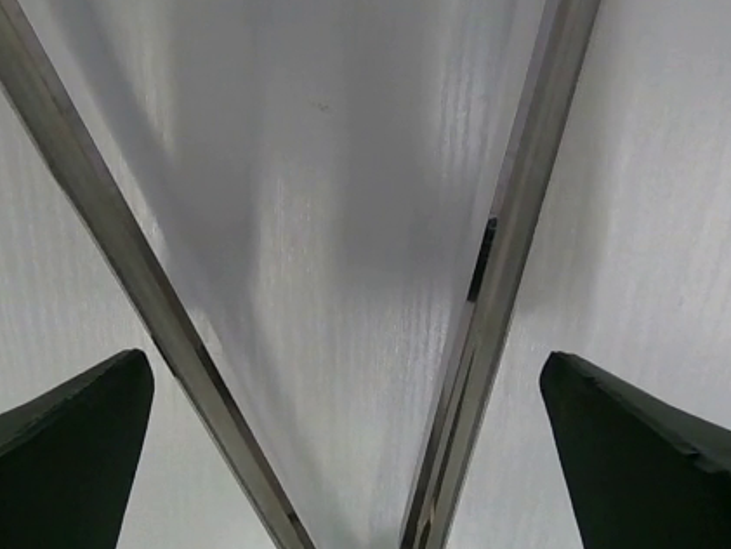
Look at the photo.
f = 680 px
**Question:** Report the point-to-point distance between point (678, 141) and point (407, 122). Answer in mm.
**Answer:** 59

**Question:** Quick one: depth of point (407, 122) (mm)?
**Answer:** 145

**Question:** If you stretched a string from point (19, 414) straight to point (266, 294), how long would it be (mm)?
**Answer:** 67

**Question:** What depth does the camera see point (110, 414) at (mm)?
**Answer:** 124

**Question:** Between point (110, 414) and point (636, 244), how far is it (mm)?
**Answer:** 118

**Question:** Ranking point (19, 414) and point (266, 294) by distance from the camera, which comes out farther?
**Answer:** point (266, 294)

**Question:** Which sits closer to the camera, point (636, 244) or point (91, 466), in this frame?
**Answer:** point (91, 466)

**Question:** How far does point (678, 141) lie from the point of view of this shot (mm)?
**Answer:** 146

